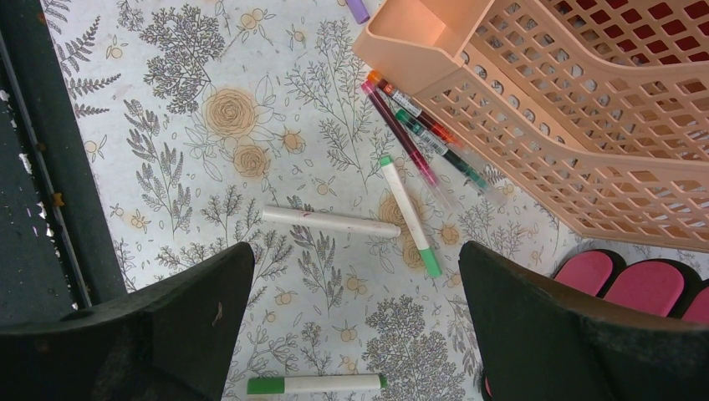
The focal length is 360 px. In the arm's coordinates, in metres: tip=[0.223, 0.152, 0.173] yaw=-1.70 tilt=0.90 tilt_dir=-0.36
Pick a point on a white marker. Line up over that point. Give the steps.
White marker: pixel (288, 216)
Spot straight below the gripper: (304, 224)
Error right in the image ≈ -0.013 m
Error up in the image ≈ 0.006 m
Image right, in the arm's axes = (cos(yaw), sin(yaw)) = (cos(-1.70), sin(-1.70)) = (-0.129, -0.992)
Image up, in the arm's axes = (-sin(yaw), cos(yaw)) = (0.992, -0.129)
Move = error right × image right + error up × image up = -0.013 × (-0.129, -0.992) + 0.006 × (0.992, -0.129) = (0.008, 0.012) m
Target = tip + move = (0.223, 0.152) + (0.008, 0.012) = (0.231, 0.164) m
Length of the move = √(0.008² + 0.012²) = 0.014 m
Lined up before the move (within 0.02 m)? 0.014 < 0.02, so yes
